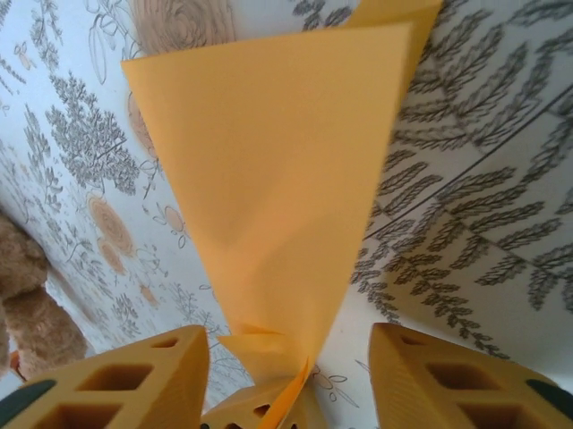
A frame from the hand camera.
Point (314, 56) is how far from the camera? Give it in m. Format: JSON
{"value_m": 0.067}
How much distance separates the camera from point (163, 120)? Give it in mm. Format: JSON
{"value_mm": 100}
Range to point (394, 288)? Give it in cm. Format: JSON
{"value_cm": 9.4}
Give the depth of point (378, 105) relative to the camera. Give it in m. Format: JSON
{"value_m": 0.067}
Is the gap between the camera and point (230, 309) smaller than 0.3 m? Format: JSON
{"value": true}
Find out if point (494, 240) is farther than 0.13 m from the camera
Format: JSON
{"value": false}
